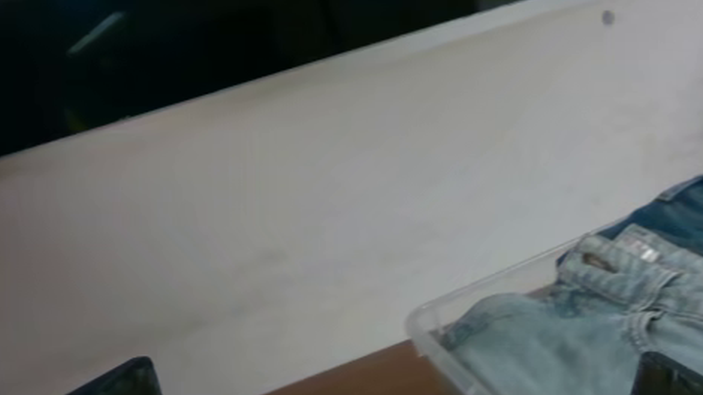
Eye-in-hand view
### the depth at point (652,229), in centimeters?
40.1

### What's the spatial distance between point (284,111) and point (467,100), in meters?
0.237

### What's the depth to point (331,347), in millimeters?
654

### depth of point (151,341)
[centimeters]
63.3

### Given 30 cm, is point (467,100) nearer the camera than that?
no

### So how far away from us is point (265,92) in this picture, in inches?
24.2

